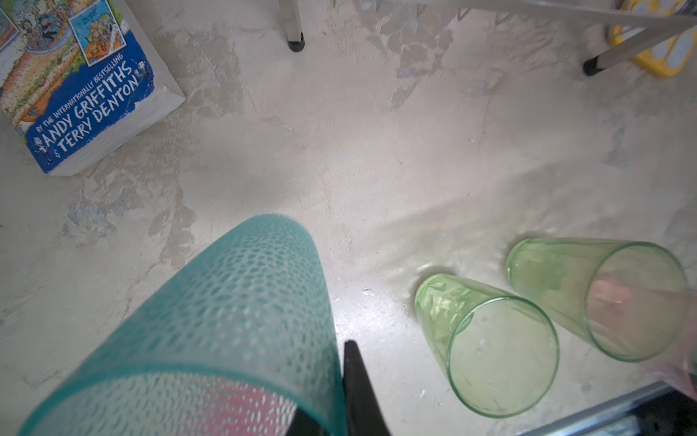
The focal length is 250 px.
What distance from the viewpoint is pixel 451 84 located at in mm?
259

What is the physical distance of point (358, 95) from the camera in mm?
249

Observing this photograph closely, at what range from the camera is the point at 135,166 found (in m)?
0.230

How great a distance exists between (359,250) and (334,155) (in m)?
0.094

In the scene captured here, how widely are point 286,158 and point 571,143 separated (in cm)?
30.3

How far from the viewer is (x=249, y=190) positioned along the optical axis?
0.798ft

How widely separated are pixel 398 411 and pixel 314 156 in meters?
0.268

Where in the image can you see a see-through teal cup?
(245, 305)

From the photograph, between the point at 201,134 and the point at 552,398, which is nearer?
the point at 201,134

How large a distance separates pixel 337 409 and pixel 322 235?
0.634 feet

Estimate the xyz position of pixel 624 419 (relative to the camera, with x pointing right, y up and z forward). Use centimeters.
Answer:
(31.5, -21.5, 30.8)

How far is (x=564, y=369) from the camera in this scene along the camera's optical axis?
0.296m

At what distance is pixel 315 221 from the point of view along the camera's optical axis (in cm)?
25.3

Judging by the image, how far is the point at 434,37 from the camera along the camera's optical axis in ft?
0.831

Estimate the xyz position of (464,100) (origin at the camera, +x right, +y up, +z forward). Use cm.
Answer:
(11.9, 11.3, 26.1)

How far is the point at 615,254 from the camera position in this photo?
0.205 m

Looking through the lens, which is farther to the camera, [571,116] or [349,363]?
[571,116]

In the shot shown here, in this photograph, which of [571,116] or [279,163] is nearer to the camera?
[279,163]
